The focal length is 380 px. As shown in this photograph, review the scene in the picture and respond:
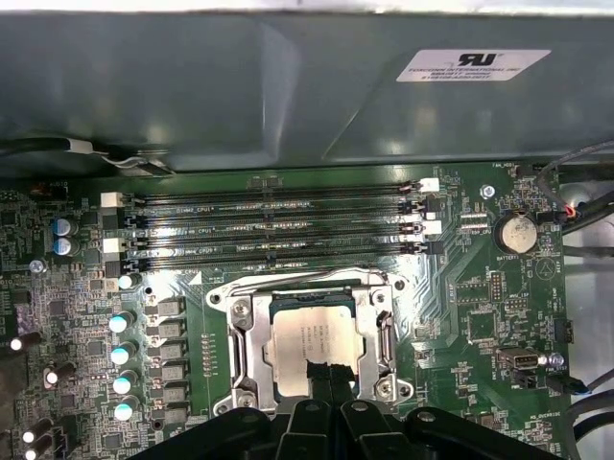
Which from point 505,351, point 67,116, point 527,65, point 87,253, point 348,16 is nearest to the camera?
point 348,16

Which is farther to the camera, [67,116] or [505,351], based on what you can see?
[505,351]

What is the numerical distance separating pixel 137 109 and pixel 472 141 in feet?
0.440

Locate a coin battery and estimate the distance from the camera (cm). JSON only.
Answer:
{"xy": [519, 232], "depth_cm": 20.2}

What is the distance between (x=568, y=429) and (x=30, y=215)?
0.989ft

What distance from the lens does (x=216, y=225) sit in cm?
19.0

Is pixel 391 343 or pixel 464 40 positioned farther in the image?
pixel 391 343

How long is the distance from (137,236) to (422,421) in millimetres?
144

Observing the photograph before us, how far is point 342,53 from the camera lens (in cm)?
8.0

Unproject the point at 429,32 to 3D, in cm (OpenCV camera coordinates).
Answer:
(2.4, -3.9, 7.2)

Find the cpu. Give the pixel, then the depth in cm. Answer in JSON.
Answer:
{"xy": [312, 335], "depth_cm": 18.8}

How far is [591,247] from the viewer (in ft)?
0.754

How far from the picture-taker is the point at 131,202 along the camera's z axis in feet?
0.580

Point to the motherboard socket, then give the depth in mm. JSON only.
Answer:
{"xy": [239, 345], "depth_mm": 187}

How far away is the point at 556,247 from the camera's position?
21.1 cm

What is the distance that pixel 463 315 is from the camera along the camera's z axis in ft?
0.671

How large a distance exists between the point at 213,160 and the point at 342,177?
6.5cm

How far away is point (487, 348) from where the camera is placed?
20.6cm

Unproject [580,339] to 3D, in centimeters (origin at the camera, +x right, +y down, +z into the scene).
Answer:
(16.7, 6.3, 22.7)

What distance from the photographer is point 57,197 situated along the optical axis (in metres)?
0.183
